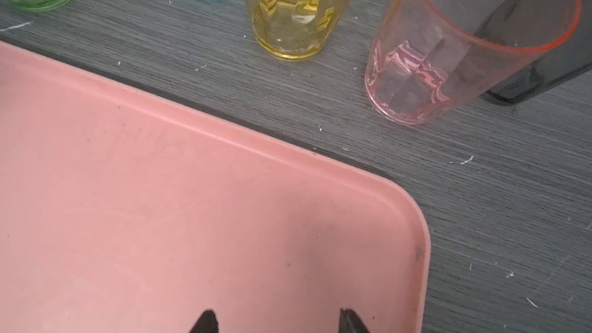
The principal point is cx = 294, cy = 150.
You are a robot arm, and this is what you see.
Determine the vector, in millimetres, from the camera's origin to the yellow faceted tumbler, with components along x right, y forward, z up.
(10, 169, 83)
